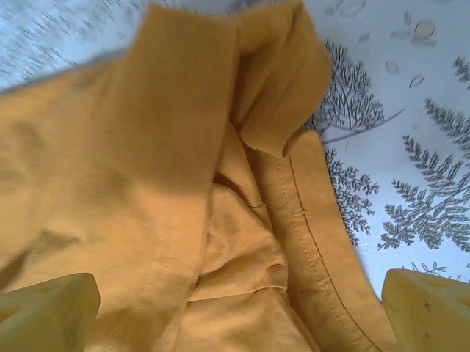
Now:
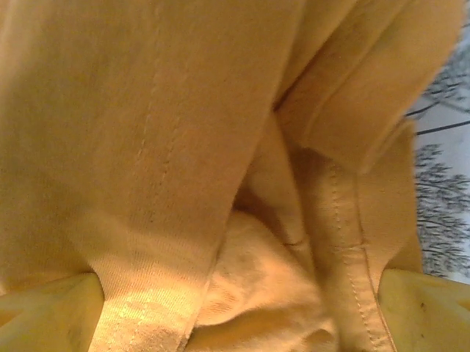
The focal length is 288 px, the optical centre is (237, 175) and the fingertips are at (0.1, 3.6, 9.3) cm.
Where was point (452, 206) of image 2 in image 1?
[349, 187]
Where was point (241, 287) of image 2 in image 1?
[225, 235]
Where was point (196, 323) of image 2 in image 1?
[201, 272]
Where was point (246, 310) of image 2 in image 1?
[231, 258]
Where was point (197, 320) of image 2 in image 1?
[201, 270]
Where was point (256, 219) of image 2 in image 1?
[230, 189]
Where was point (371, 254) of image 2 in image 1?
[309, 218]
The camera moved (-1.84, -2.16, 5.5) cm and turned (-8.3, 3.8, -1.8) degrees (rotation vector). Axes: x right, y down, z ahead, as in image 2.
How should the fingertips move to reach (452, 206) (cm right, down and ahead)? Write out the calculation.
Match in image 1: (349, 187)
Lens distortion: small
With the camera's turn undone = (349, 187) rotated by (8.3, -3.8, 1.8) degrees = (328, 149)
Shift in x = 328 - 452 = -124 px
Pixels from centre = 328 - 237 = 91 px
Depth = (focal length * move right - pixels from centre * move ahead) / shift = (288 * (-1.84) - 91 * 5.5) / (-124) = (-529.92 - 500.5) / (-124) = -1030.42 / (-124) = 8.3 cm
Right of the camera = (x - centre x) * depth / focal length = (452 - 237) * 8.3 / 288 = 6.2 cm
Down from the camera = (y - centre y) * depth / focal length = (206 - 175) * 8.3 / 288 = 0.9 cm
From the fingertips = (right, down, depth) - fingertips = (6.2, 0.9, 8.3) - (0.1, 3.6, 9.3) = (6.1, -2.7, -1.0) cm
Between the fingers? no
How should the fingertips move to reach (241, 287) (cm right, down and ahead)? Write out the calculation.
Match in image 1: (225, 235)
Lens distortion: small
With the camera's turn undone = (225, 235) rotated by (8.3, -3.8, 1.8) degrees = (205, 192)
Shift in y = 192 - 287 = -95 px
Pixels from centre = 192 - 175 = 17 px
Depth = (focal length * move down - pixels from centre * move ahead) / shift = (288 * (-2.16) - 17 * 5.5) / (-95) = (-622.08 - 93.5) / (-95) = -715.58 / (-95) = 7.5 cm
Right of the camera = (x - centre x) * depth / focal length = (241 - 237) * 7.5 / 288 = 0.1 cm
Down from the camera = (y - centre y) * depth / focal length = (287 - 175) * 7.5 / 288 = 2.9 cm
From the fingertips = (right, down, depth) - fingertips = (0.1, 2.9, 7.5) - (0.1, 3.6, 9.3) = (0.0, -0.7, -1.8) cm
Between the fingers? maybe
